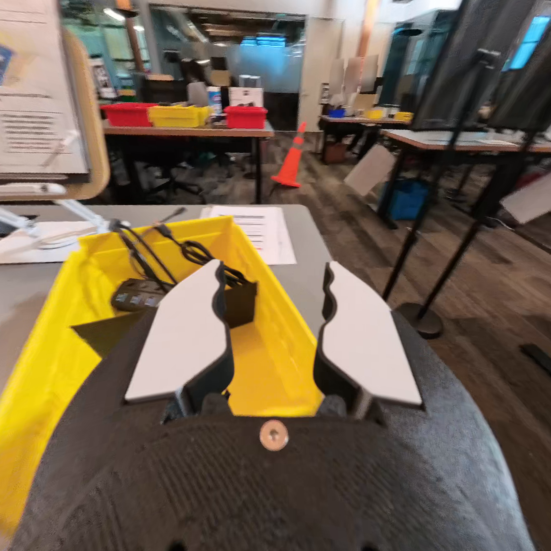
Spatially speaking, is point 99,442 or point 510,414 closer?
point 99,442

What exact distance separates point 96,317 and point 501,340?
1.72 metres

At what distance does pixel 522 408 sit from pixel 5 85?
172.2cm

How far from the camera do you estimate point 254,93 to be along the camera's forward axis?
1797 mm

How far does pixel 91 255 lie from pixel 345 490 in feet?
1.28

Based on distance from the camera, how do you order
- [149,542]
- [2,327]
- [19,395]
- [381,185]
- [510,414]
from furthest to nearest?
[381,185], [510,414], [2,327], [19,395], [149,542]

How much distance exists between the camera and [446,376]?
2.68 inches

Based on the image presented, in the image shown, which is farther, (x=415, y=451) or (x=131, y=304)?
(x=131, y=304)

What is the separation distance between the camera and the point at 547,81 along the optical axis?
66.9 cm

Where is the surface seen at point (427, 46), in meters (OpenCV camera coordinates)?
(3.070, -4.624, 4.671)

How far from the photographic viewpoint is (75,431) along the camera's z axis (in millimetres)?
54

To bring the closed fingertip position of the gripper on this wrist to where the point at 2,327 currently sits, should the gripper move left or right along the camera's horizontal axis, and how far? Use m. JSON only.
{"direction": "left", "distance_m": 0.373}

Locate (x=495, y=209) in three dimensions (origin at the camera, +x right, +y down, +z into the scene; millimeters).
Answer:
(2319, -697, 2437)

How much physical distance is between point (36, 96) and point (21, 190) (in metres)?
0.13

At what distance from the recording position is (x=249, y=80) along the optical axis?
2.69m

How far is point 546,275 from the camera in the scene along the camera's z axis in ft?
5.55

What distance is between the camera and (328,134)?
3968mm

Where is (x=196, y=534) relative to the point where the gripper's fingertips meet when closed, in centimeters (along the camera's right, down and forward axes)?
(-1.3, 4.9, -10.8)

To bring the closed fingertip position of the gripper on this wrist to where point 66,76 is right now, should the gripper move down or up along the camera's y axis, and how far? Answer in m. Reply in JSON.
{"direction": "up", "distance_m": 0.271}

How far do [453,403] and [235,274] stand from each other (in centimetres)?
27.6

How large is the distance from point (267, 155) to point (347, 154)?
1.75 m

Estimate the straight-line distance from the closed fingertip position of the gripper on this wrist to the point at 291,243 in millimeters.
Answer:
376

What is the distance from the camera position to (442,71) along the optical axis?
22.53 inches

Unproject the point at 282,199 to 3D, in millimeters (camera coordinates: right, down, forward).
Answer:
(81, -873, 2670)

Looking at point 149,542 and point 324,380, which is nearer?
point 149,542

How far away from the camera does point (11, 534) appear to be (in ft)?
0.45

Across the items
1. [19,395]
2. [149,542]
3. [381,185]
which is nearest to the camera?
[149,542]
